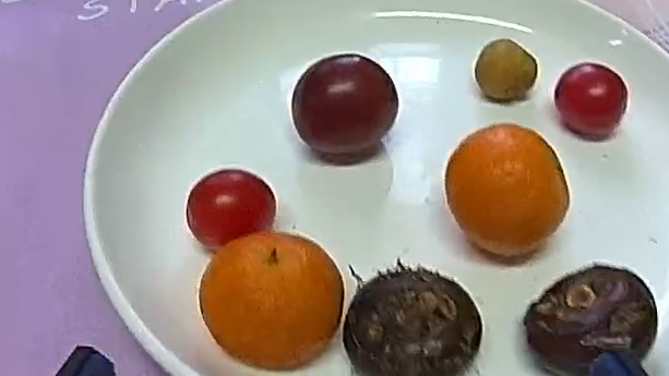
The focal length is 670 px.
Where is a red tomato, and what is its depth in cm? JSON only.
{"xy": [229, 203], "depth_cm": 22.7}
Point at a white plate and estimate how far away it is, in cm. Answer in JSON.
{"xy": [666, 207], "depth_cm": 25.4}
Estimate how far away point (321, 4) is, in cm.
32.4
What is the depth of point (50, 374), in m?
0.212
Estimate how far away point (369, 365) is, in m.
0.197
